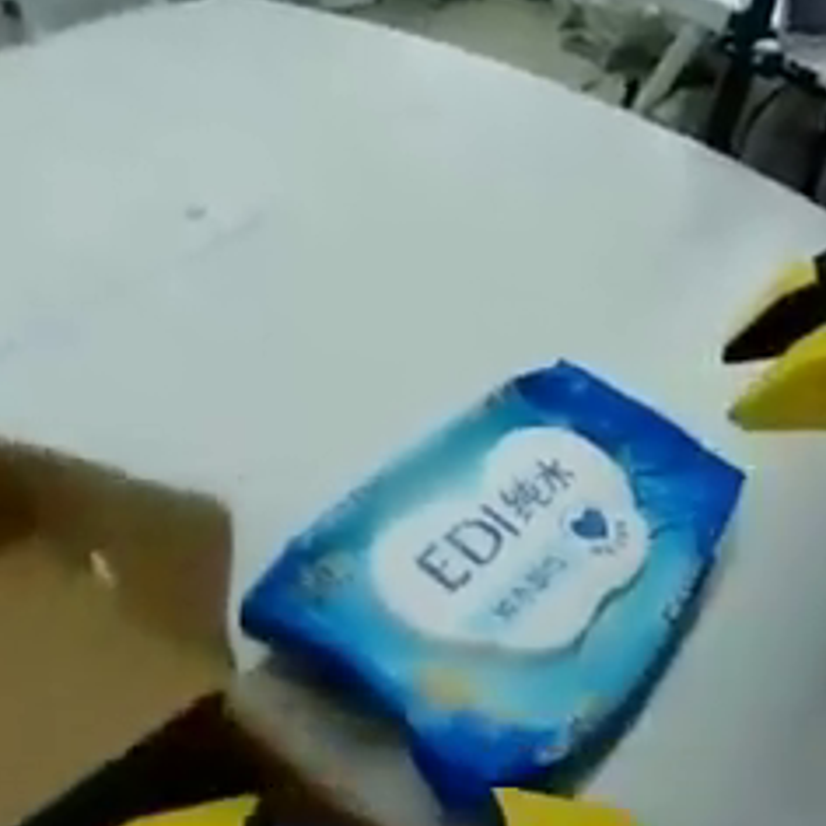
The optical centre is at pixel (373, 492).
Question: In the camera's frame, with x right, y down, z forward, what is the (x, y, z) position of the blue packet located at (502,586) in cm?
Answer: (4.0, 3.6, 23.3)

